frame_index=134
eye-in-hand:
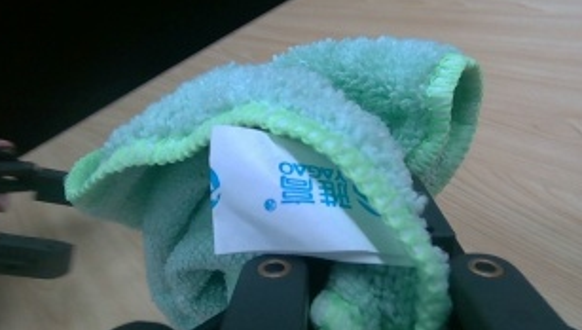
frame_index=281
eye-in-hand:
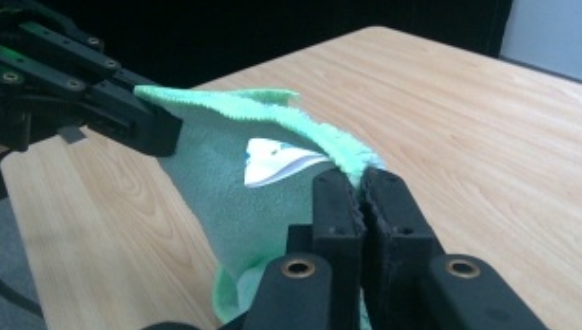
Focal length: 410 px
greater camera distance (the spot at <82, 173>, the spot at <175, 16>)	spot at <175, 16>
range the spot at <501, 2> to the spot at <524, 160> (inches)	63
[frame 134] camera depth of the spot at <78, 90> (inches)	34
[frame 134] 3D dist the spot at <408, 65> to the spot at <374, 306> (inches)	2
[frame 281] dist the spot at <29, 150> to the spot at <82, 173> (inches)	4
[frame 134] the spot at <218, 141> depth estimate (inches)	3
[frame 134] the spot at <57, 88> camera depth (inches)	33
